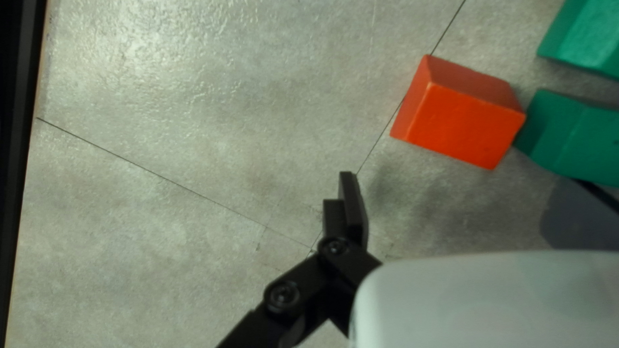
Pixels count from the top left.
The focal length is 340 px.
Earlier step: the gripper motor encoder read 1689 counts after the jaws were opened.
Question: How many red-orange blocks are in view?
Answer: There is one red-orange block in view.

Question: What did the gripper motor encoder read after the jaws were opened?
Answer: The gripper motor encoder read 1689 counts.

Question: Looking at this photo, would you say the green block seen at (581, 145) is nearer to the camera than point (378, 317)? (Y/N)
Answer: N

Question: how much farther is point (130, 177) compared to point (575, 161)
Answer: 2.7 inches

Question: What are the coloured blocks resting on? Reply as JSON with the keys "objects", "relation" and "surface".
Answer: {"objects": "coloured blocks", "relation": "on", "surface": "grey surface with thin dark lines"}

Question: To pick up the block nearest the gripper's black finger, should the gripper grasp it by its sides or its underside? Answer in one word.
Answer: Sides

